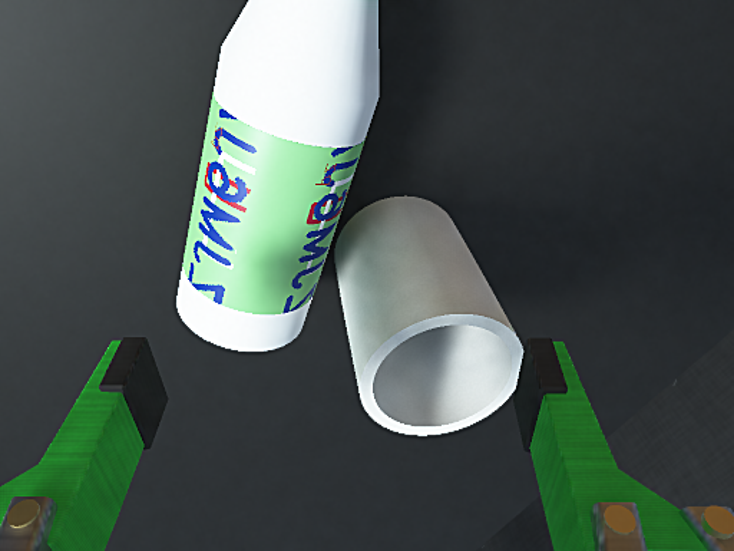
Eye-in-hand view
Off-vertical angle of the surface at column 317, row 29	70°
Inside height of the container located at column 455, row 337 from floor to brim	6 centimeters
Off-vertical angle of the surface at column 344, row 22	64°
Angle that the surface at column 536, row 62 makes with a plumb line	90°
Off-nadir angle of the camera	37°
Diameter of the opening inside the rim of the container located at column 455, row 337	4 centimeters
